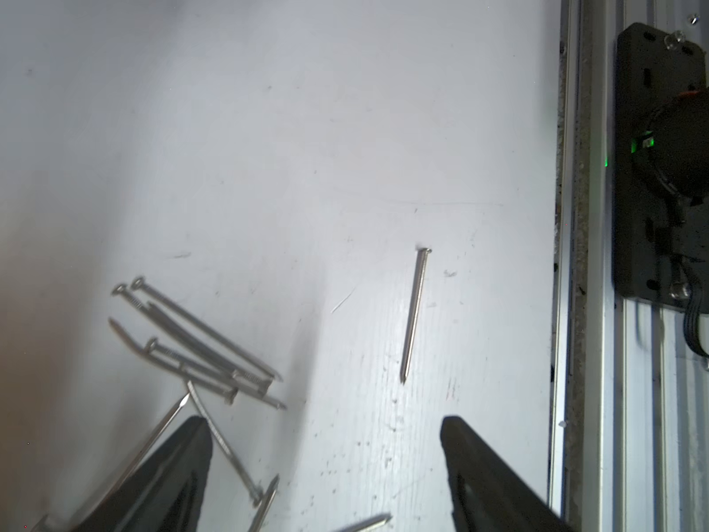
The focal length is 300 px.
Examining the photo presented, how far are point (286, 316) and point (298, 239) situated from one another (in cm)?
4.1

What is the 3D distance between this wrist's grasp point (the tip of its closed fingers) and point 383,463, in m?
0.09

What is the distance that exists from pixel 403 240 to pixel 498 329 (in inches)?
3.10

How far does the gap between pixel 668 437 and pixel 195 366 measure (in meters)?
0.29

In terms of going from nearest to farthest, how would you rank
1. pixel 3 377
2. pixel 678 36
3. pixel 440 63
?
pixel 3 377
pixel 440 63
pixel 678 36

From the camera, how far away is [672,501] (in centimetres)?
20.7

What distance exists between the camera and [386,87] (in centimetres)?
19.6

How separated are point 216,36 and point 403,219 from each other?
15.4cm

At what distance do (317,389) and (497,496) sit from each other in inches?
4.20

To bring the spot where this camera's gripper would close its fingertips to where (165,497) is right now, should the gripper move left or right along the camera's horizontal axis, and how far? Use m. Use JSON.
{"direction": "left", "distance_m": 0.037}

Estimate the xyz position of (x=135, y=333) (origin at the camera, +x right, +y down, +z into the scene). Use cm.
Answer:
(-11.1, 3.2, 14.2)

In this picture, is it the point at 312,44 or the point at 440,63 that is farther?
the point at 440,63

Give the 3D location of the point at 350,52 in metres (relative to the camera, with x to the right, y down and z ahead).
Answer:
(-0.003, -0.130, 0.193)

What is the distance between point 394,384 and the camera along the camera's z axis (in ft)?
0.57

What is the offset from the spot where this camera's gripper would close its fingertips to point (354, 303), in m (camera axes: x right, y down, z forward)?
(0.008, -0.029, 0.077)

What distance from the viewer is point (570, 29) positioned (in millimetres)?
247

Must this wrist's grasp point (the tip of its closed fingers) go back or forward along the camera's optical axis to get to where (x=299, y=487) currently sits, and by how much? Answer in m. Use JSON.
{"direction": "forward", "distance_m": 0.057}

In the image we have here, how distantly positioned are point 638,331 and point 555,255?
7.2 cm

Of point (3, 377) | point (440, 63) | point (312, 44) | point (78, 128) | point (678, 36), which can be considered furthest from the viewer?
point (678, 36)

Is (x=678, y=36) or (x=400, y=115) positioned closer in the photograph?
(x=400, y=115)

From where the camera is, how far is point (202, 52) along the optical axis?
0.17 metres

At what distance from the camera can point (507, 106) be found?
8.59 inches

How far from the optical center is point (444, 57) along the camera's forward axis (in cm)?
21.0

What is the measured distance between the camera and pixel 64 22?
0.490 feet

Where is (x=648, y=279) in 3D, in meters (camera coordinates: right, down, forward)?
(0.192, 0.008, 0.214)

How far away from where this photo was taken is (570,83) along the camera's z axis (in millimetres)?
239

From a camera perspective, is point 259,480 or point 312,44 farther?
point 312,44
